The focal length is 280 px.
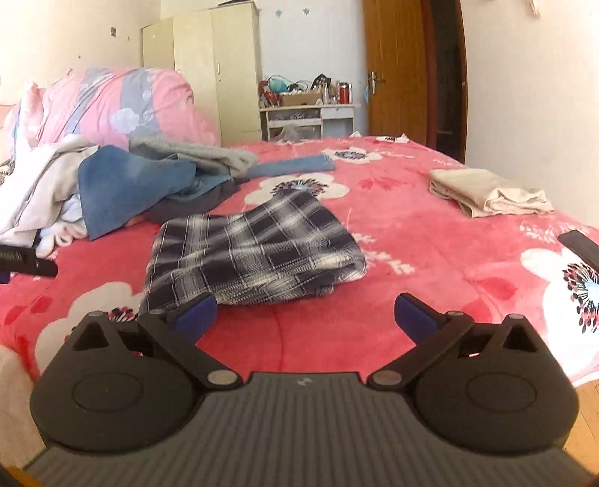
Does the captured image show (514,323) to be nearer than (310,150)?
Yes

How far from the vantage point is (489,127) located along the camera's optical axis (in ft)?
4.937

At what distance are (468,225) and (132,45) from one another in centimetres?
265.4

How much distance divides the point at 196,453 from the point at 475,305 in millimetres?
287

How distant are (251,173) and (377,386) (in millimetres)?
750

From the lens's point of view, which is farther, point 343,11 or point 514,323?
point 343,11

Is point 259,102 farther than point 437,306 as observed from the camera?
Yes

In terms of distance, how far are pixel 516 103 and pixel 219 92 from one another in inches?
84.93

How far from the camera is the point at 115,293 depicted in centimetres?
29.9

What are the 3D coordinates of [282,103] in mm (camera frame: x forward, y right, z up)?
(2149, -185, 1074)

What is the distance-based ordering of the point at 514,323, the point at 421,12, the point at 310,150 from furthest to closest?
the point at 421,12 → the point at 310,150 → the point at 514,323

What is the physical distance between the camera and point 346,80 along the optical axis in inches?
91.41

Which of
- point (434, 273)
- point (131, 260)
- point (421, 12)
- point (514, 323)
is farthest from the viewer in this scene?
point (421, 12)

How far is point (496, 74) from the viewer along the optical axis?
4.151ft

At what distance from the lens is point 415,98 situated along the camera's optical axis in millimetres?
2300

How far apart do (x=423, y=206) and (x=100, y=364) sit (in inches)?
21.78

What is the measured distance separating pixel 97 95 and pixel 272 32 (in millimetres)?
1987

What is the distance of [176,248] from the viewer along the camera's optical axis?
1.088 feet

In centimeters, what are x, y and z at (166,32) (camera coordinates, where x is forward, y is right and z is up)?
(171.1, -118.7, 170.5)

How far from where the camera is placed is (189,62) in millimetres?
1855

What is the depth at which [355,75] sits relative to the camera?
229.9 centimetres

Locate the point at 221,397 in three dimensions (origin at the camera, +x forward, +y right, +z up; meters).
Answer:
(0.049, -0.017, -0.034)

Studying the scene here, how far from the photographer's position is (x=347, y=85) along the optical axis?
2.120 meters
